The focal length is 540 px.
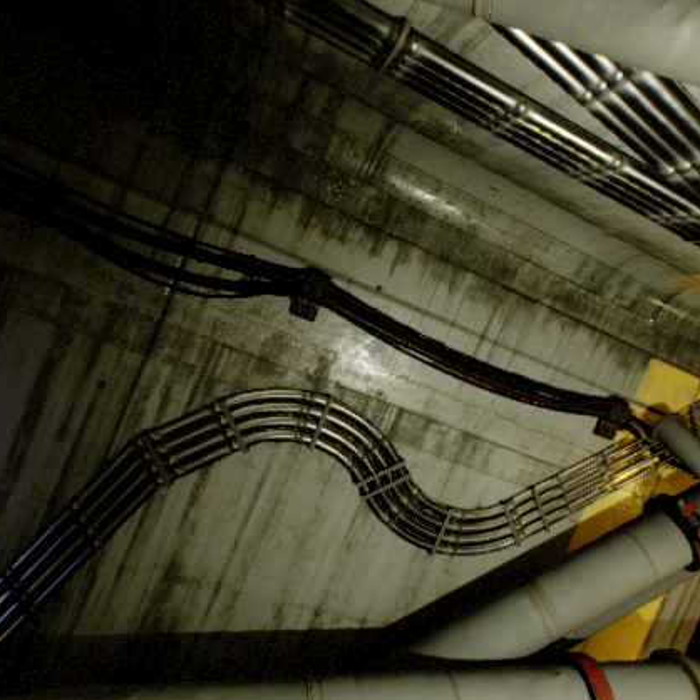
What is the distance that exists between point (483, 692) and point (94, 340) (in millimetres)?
3745

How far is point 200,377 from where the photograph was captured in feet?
13.8

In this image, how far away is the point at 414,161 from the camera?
13.2 feet

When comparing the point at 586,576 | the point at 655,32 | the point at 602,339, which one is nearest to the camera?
the point at 655,32

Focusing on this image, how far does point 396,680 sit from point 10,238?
406cm

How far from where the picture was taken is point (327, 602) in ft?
15.6

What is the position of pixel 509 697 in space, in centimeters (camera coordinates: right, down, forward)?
(115, 246, 388)

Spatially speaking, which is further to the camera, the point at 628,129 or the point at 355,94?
the point at 355,94

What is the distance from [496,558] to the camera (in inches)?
196

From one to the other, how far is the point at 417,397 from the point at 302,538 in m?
1.51

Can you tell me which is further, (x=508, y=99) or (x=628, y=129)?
(x=508, y=99)

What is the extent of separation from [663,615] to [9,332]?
6.47 m

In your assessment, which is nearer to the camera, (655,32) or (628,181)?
(655,32)

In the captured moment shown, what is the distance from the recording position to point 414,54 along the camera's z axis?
7.79ft

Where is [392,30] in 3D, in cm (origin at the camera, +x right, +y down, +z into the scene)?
(20, -143, 232)

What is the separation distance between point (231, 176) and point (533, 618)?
13.7ft

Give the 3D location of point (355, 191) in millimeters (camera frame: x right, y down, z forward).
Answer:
(55, -1246, 4133)

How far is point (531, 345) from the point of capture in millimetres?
4640

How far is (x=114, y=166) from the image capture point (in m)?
3.82

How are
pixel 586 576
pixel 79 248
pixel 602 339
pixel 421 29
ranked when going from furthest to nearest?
pixel 602 339 > pixel 586 576 > pixel 79 248 > pixel 421 29

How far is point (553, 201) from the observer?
155 inches

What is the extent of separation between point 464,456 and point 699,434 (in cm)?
237

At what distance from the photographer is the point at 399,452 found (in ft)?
15.1
